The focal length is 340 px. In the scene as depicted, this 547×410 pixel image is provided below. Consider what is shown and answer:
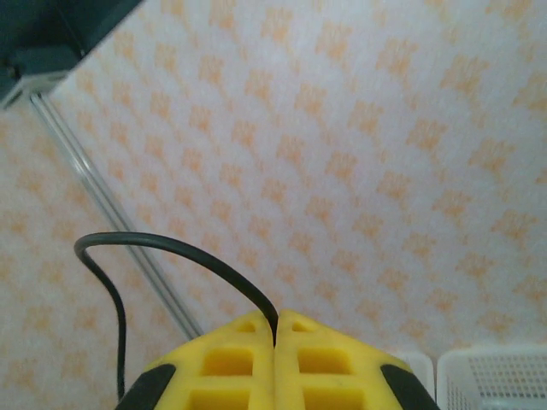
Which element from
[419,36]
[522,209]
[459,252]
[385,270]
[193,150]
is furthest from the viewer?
[193,150]

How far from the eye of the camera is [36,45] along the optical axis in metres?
3.43

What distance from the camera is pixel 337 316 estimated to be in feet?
2.39

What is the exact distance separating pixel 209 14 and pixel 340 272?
0.53 m

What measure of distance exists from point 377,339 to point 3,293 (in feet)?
2.43

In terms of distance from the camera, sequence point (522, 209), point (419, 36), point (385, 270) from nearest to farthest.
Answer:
point (419, 36), point (522, 209), point (385, 270)

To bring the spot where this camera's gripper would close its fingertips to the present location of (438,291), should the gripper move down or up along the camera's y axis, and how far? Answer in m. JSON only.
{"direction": "down", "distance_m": 0.129}

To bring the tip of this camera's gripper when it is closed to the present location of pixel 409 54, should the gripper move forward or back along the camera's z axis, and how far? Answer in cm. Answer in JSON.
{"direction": "forward", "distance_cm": 37.3}

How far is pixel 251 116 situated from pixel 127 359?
62.6 cm

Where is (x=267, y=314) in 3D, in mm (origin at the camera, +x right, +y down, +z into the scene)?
(-2, 29, 85)

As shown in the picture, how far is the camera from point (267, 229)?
69.7 centimetres

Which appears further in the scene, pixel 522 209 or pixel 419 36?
pixel 522 209

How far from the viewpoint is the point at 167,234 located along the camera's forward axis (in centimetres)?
81.9

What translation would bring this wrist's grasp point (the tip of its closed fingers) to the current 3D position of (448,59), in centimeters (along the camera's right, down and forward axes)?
(23.3, -23.0, 35.9)

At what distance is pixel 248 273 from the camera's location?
2.536ft

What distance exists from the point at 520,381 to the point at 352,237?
1.276 ft

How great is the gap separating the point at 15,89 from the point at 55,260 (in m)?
3.38

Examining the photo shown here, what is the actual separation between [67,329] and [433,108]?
0.80 m

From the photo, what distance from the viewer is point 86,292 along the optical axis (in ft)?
2.42

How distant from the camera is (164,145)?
2.305 ft

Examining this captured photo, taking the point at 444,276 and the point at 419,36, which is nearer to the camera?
the point at 419,36

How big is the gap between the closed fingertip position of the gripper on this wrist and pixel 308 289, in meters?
0.66

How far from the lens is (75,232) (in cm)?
75.6

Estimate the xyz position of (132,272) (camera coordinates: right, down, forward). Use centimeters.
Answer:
(-36.5, 17.9, 84.1)

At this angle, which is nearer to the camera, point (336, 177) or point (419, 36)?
point (419, 36)

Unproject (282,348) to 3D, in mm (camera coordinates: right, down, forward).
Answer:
(1, 30, 69)

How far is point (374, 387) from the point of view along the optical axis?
0.06 meters
